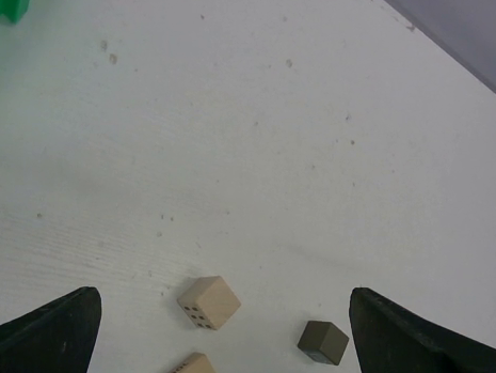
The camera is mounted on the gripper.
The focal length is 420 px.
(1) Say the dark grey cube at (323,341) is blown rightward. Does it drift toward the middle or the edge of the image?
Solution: the edge
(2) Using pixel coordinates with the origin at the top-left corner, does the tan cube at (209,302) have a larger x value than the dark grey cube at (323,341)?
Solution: no
